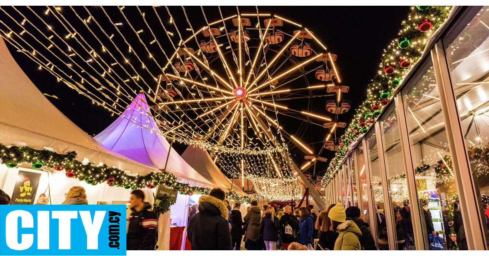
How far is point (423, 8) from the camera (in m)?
2.539
